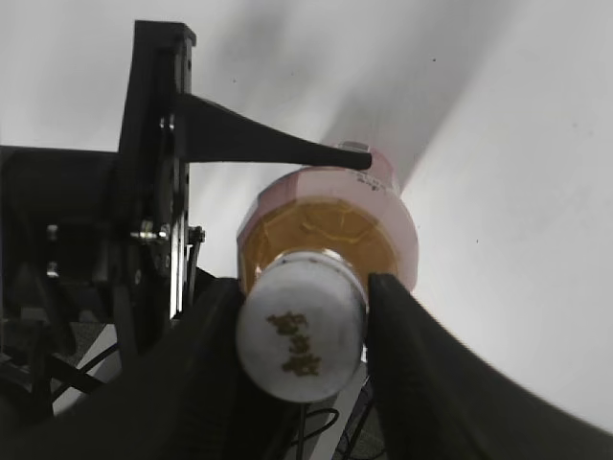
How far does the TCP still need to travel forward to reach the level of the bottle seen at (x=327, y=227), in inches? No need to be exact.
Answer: 1
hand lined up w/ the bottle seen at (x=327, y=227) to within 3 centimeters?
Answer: Yes
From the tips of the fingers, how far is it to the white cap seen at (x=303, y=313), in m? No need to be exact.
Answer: 0.02
